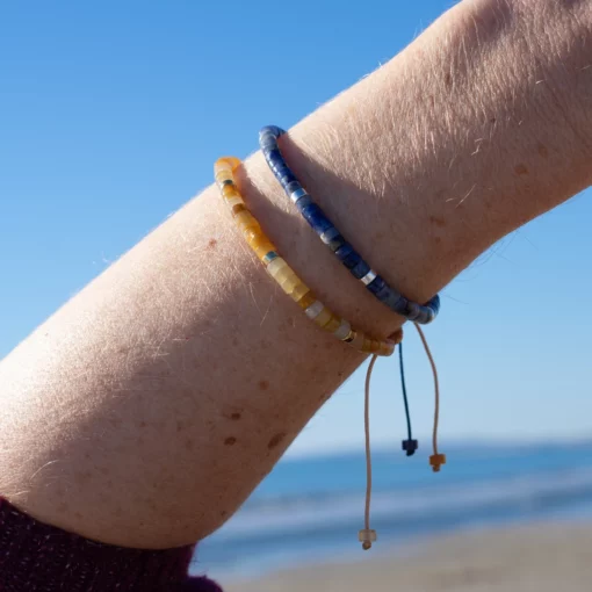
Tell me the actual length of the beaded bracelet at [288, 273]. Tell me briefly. I'd say 0.060 m.
